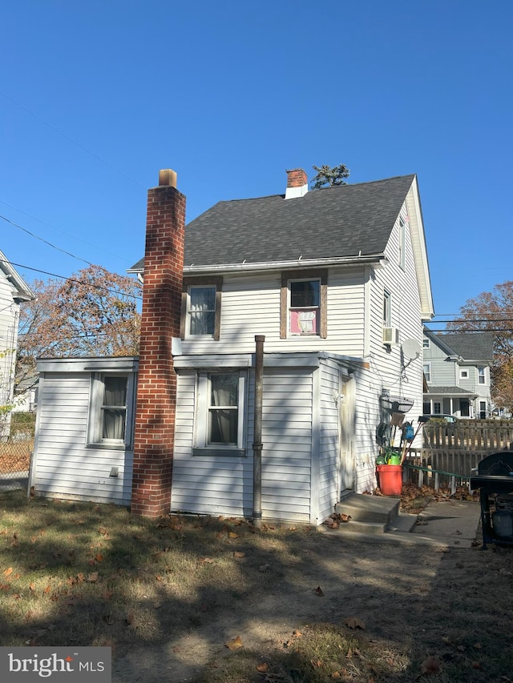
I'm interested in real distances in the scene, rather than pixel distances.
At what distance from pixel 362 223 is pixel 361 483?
23.7 ft

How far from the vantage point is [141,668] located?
4492mm

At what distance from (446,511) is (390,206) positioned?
881 cm

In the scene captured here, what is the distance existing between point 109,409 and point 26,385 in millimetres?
34395

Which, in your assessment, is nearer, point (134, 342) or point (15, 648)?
point (15, 648)

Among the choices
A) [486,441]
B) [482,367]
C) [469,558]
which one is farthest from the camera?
[482,367]

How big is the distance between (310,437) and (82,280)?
95.2 ft

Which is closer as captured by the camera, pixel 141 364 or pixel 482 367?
pixel 141 364

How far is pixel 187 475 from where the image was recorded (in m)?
10.1

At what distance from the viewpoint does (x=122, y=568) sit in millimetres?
6867

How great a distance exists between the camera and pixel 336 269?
48.4 ft

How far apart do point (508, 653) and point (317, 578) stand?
9.18ft

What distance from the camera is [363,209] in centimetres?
1711

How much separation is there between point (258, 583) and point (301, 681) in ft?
8.35

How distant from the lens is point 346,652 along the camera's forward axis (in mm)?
4559

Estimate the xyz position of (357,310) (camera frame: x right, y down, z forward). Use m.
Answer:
(2.49, -0.77, 14.36)

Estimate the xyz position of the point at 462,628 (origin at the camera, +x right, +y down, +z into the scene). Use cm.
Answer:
(176, 246, 497)

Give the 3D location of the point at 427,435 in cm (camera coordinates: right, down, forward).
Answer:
(455, 252, 1544)

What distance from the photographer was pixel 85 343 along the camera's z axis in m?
36.1

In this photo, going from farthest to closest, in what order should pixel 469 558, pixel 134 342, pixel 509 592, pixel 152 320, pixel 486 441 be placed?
pixel 134 342 → pixel 486 441 → pixel 152 320 → pixel 469 558 → pixel 509 592

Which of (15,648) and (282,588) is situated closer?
(15,648)

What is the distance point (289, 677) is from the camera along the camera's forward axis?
13.8 feet

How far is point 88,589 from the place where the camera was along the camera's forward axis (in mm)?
6047
